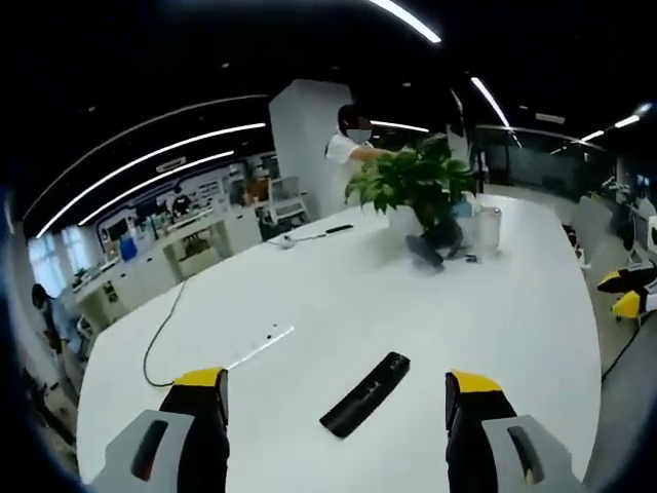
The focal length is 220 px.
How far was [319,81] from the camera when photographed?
2352 mm

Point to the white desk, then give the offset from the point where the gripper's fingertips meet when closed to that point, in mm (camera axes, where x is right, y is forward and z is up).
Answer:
(493, 329), offset (269, 172, -63)

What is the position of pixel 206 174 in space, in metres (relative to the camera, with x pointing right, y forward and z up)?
(-2.527, 3.311, 1.705)

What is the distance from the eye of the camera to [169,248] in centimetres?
210.8

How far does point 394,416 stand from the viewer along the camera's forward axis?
217 millimetres

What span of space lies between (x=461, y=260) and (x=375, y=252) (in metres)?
0.257

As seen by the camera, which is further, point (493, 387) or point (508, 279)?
point (508, 279)

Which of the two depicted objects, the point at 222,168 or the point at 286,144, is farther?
the point at 222,168

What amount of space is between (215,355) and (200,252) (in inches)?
114.88

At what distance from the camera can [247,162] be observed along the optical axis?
3693 mm

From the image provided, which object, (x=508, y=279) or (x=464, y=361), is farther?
(x=508, y=279)

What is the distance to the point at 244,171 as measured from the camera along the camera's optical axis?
12.117 ft

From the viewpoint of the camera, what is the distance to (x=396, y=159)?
0.571 meters

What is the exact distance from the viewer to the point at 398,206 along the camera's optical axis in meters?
0.593

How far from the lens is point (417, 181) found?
52.3cm

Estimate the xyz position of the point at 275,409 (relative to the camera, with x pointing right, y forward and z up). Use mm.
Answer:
(-91, 249, -206)

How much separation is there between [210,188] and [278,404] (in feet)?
14.088

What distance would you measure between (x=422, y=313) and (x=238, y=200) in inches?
114.83
